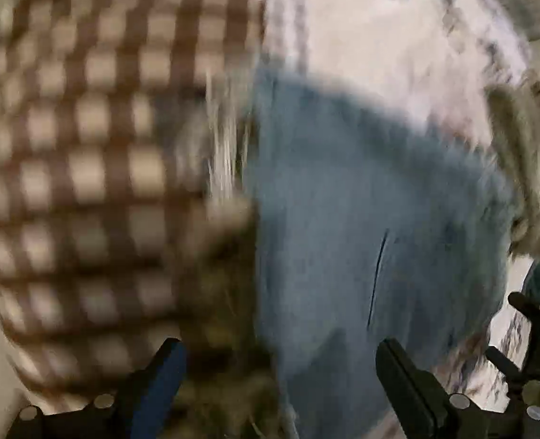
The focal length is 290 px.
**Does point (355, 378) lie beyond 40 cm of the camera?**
No.

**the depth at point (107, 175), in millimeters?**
Somewhere near 130 mm.

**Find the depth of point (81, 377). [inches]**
Around 4.6 in.

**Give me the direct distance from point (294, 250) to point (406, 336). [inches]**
5.9 in

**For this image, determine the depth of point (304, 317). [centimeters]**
Maybe 17.1 cm.

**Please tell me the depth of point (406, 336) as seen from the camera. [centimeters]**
Depth: 22.5 cm.

